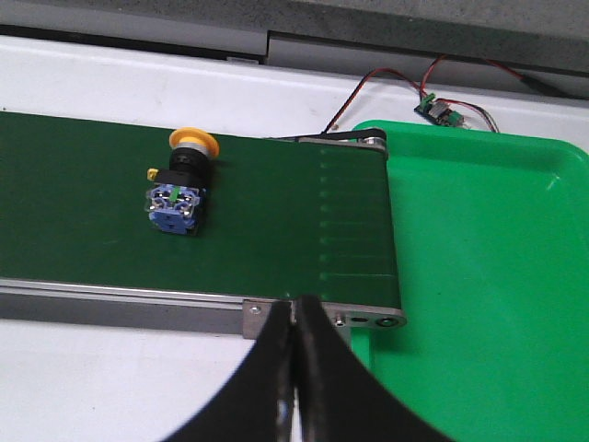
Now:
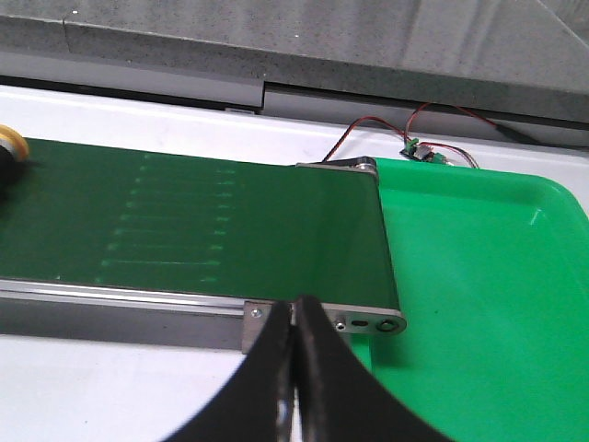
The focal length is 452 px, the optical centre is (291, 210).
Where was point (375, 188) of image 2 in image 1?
[384, 165]
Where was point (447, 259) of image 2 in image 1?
[456, 234]
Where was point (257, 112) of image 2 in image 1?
[261, 62]
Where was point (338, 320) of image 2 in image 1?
[337, 318]
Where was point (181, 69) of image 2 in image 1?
[177, 16]
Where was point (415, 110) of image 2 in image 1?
[434, 61]
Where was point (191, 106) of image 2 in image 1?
[190, 55]
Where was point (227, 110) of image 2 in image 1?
[229, 60]
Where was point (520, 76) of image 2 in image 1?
[553, 25]
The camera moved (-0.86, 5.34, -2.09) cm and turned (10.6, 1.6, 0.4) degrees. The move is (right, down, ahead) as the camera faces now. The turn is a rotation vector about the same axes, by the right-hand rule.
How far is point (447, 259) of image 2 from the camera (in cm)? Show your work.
Match in image 1: (456, 234)
Lens distortion: small
Corrected for the turn = (456, 234) rotated by (-10.6, -1.6, -0.4) degrees = (447, 318)
Disparity in y = 318 - 259 = 59 px
Pixels from centre = 318 - 210 = 108 px
Depth = (focal length * move down - pixels from centre * move ahead) / disparity = (452 * 5.34 - 108 * (-2.09)) / 59 = (2413.68 - (-225.72)) / 59 = 2639.4 / 59 = 44.7 cm
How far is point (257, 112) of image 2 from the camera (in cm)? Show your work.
Match in image 1: (261, 62)
Lens distortion: small
Corrected for the turn = (261, 62) rotated by (-10.6, -1.6, -0.4) degrees = (249, 150)
Disparity in y = 150 - 112 = 38 px
Pixels from centre = 150 - 210 = -60 px
Depth = (focal length * move down - pixels from centre * move ahead) / disparity = (452 * 5.34 - (-60) * (-2.09)) / 38 = (2413.68 - 125.4) / 38 = 2288.28 / 38 = 60.2 cm
